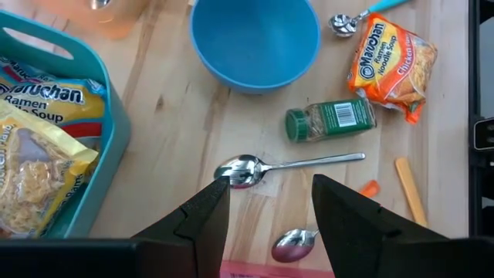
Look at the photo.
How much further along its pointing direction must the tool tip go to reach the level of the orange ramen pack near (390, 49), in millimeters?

~269 millimeters.

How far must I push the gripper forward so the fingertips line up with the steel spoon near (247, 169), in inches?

~7.3 inches.

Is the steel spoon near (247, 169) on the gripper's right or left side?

Left.

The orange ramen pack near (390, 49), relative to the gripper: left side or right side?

Right.

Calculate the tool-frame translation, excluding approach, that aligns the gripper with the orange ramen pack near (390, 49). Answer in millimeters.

184 millimeters right, 57 millimeters up.

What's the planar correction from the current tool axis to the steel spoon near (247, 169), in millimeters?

13 millimeters left, 84 millimeters down.

